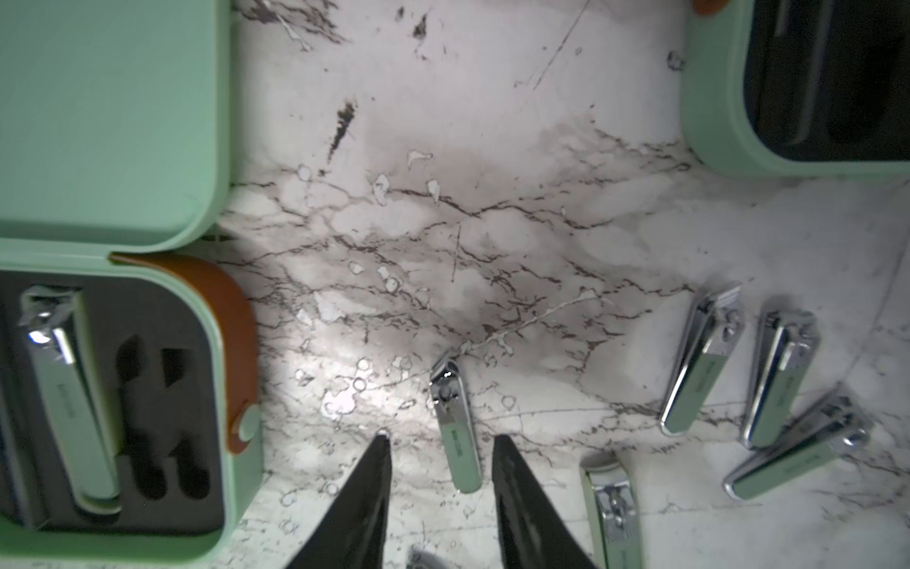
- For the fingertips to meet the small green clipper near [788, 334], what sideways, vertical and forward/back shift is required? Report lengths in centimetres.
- right by 12.4 cm, up by 1.8 cm, forward by 3.3 cm
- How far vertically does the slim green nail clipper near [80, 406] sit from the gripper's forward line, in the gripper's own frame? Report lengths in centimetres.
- up by 0.2 cm
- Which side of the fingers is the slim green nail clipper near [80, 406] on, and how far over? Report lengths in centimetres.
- left by 12.6 cm
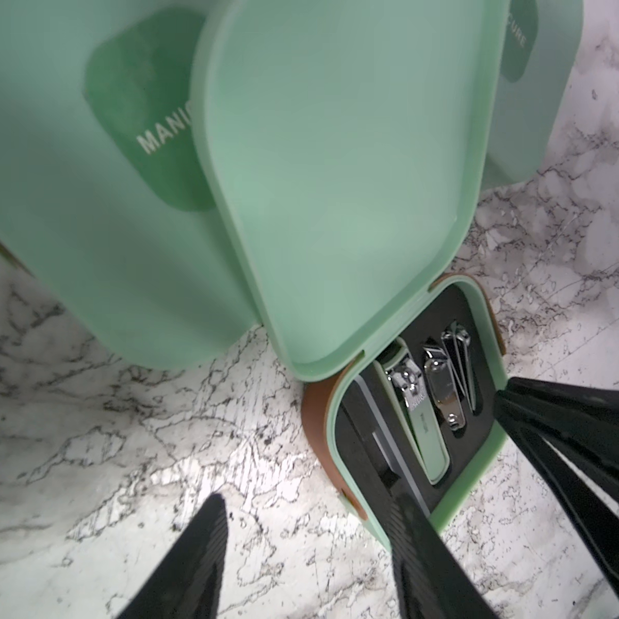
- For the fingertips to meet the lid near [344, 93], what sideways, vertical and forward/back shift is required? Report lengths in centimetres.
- right by 1.0 cm, up by 9.5 cm, forward by 3.2 cm
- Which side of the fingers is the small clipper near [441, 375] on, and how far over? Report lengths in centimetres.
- right by 6.8 cm
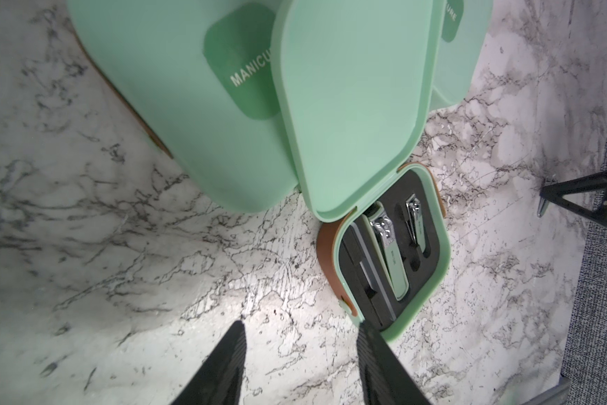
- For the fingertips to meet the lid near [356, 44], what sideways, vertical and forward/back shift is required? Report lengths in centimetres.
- right by 2.4 cm, up by 9.8 cm, forward by 4.9 cm
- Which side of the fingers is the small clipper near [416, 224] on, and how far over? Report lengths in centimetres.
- right by 9.5 cm
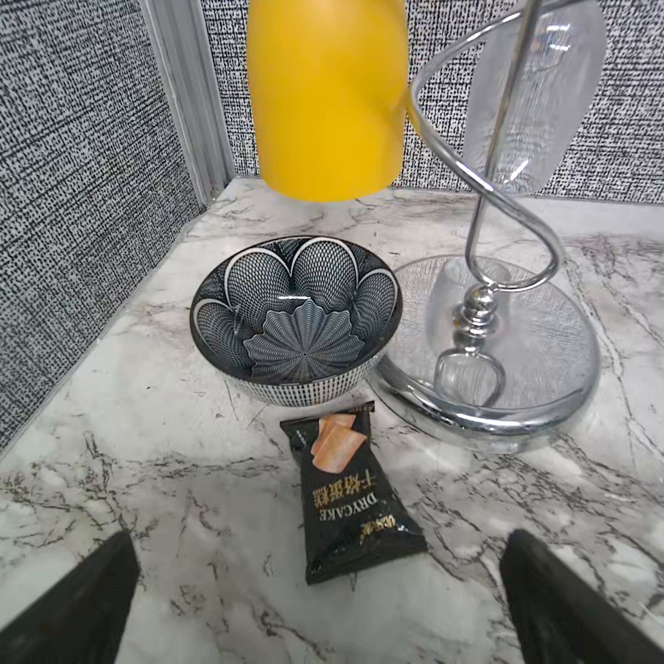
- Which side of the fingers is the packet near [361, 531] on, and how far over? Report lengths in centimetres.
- right by 2.2 cm
